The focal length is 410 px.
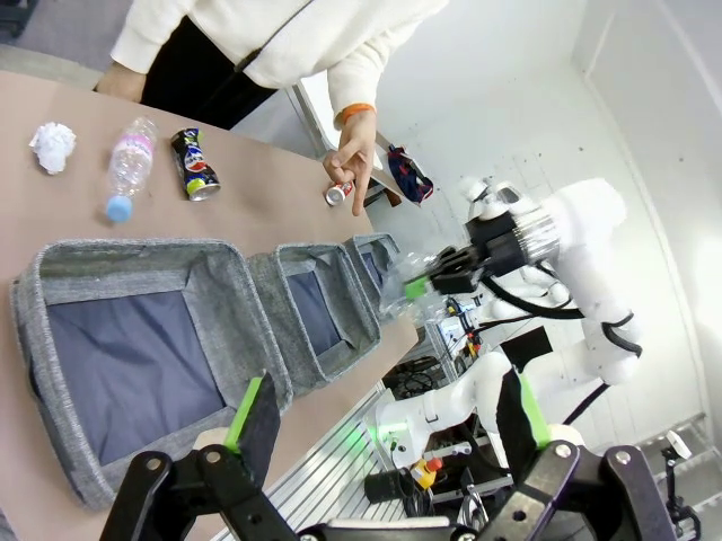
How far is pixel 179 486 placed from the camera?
0.086m

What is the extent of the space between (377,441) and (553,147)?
3358mm

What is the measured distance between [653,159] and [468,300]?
6.910 ft

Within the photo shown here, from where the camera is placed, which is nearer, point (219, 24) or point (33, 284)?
point (33, 284)

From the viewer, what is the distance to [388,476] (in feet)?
3.081

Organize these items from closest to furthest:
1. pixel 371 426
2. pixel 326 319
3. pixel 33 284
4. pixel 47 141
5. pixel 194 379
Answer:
pixel 33 284 < pixel 47 141 < pixel 194 379 < pixel 326 319 < pixel 371 426

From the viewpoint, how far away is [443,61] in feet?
9.019

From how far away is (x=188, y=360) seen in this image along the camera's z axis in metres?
0.459

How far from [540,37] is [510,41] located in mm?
311

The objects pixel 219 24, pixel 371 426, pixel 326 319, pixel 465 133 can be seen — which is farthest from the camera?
pixel 465 133

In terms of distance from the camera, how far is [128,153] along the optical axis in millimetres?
431

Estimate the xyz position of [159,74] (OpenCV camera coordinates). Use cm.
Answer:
(-40.8, -39.8, 66.6)

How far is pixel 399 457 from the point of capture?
1.074 m

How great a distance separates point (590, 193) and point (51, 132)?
701 millimetres

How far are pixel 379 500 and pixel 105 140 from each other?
3.167 ft

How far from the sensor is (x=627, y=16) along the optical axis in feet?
6.524

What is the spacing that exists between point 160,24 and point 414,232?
3606 mm

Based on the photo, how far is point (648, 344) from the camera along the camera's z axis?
3180 millimetres

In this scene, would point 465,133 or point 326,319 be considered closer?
point 326,319

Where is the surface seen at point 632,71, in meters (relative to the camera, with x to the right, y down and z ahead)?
(2.024, -1.563, 2.361)

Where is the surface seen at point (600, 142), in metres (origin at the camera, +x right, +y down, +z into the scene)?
(2.184, -1.250, 3.241)

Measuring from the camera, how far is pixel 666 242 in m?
3.035
